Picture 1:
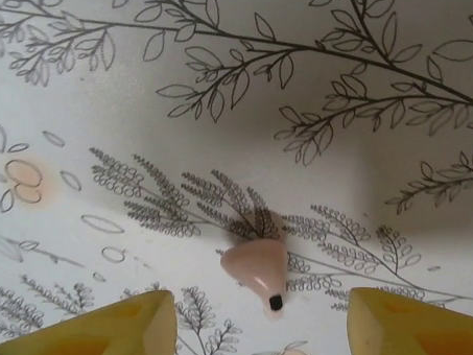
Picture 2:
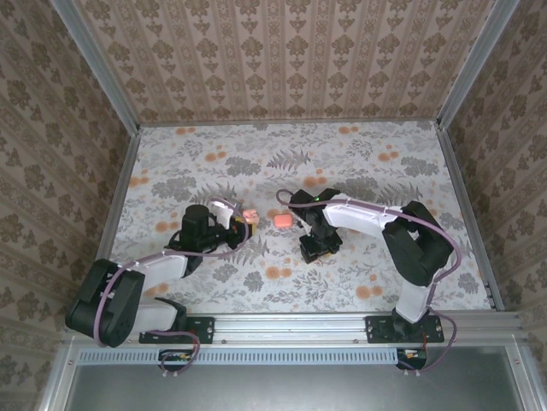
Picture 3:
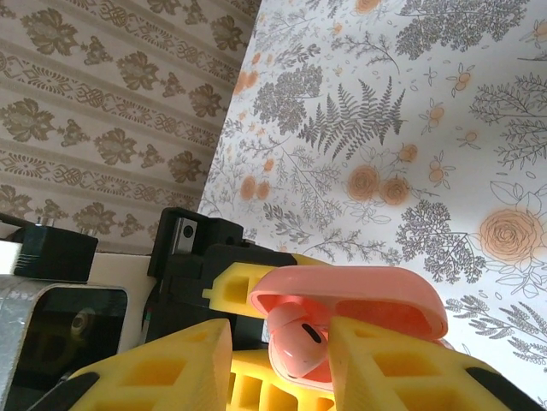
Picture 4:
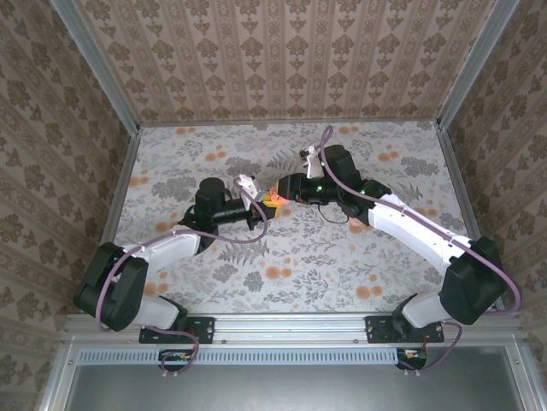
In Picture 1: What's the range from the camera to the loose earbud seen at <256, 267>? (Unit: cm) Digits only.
10.2
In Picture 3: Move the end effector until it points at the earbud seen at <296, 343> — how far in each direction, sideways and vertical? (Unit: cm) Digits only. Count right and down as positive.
(0.4, 0.0)
